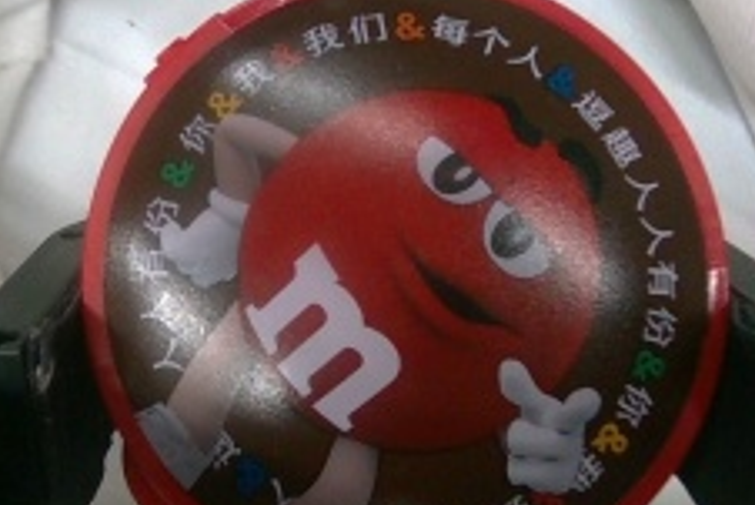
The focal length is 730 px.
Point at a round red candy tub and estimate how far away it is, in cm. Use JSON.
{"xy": [405, 282], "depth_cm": 7.6}
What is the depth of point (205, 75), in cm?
7.6
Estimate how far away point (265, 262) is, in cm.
7.7
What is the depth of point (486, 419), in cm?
7.6
